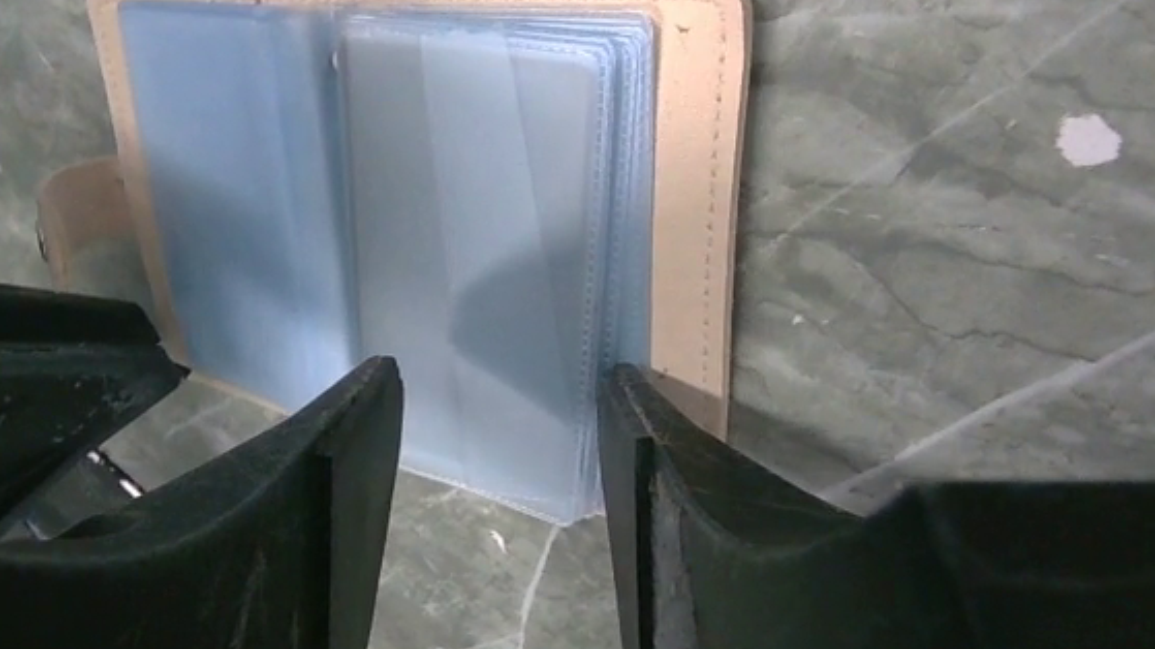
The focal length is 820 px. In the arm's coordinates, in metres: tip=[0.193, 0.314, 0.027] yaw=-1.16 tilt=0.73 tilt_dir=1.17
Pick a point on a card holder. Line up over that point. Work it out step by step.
Card holder: pixel (474, 201)
Going straight down, the gripper lands at: (535, 352)
Error right in the image ≈ -0.014 m
Error up in the image ≈ 0.028 m
Image right, in the arm's axes = (cos(yaw), sin(yaw)) = (cos(-1.16), sin(-1.16)) = (0.399, -0.917)
Image up, in the arm's axes = (-sin(yaw), cos(yaw)) = (0.917, 0.399)
Move = error right × image right + error up × image up = -0.014 × (0.399, -0.917) + 0.028 × (0.917, 0.399) = (0.020, 0.024) m
Goal = tip + move = (0.193, 0.314) + (0.020, 0.024) = (0.213, 0.338) m
Distance to move = √(0.020² + 0.024²) = 0.031 m
Lined up to begin with (within 0.02 m)? 0.031 ≥ 0.02, so no
